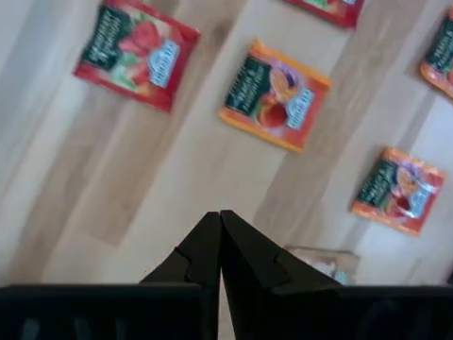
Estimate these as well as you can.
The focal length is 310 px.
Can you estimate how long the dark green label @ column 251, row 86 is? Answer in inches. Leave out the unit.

1.7

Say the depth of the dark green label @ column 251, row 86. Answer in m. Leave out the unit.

0.240

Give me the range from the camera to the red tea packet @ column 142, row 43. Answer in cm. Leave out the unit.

22.1

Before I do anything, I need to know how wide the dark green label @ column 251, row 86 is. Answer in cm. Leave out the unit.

2.6

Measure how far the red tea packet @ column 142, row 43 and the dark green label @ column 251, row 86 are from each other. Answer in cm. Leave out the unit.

8.9

